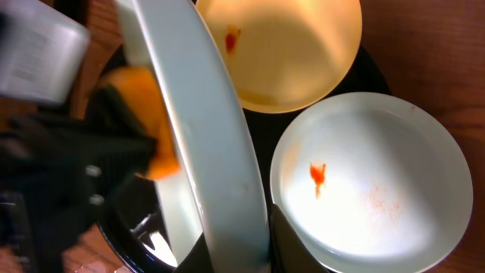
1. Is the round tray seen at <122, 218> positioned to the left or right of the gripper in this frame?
left
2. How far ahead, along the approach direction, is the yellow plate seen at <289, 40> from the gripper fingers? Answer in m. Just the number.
0.238
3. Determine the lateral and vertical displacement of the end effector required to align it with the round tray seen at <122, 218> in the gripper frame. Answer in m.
left: 0.139 / down: 0.137
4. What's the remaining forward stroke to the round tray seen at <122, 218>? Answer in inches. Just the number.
5.8
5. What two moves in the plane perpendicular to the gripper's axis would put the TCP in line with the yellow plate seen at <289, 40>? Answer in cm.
right: 5.6 / up: 5.3
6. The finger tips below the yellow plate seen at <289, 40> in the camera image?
yes
